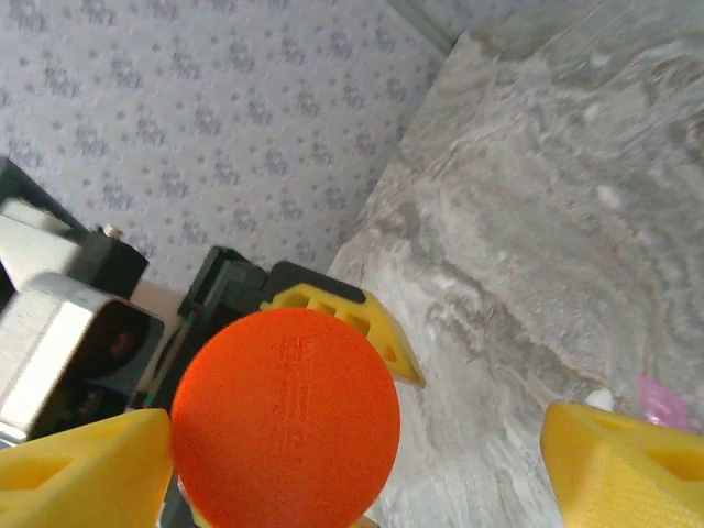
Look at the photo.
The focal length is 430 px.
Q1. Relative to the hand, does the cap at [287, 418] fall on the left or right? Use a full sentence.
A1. The cap at [287, 418] lies to the gripper's left.

